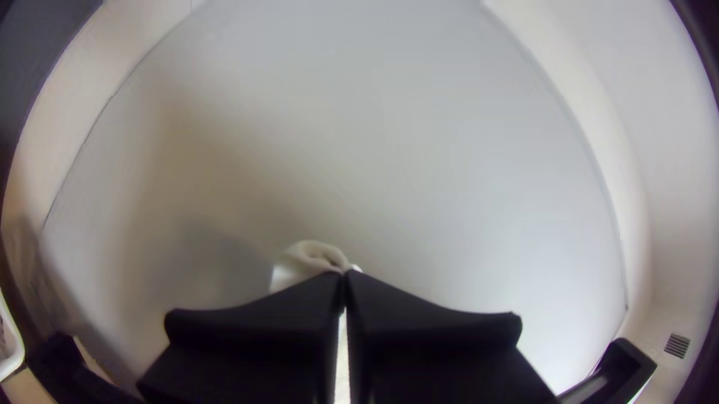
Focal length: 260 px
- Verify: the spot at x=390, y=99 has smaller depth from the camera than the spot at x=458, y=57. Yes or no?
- Yes.
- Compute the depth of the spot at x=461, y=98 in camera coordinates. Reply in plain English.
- Relative to the camera, the spot at x=461, y=98 sits at a depth of 33.1 cm.
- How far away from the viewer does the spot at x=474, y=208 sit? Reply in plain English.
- Along the camera's viewing axis, the spot at x=474, y=208 is 31.2 cm out.
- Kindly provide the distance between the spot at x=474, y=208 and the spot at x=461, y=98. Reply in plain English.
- In the real scene, the spot at x=474, y=208 and the spot at x=461, y=98 are separated by 16.5 cm, point to point.
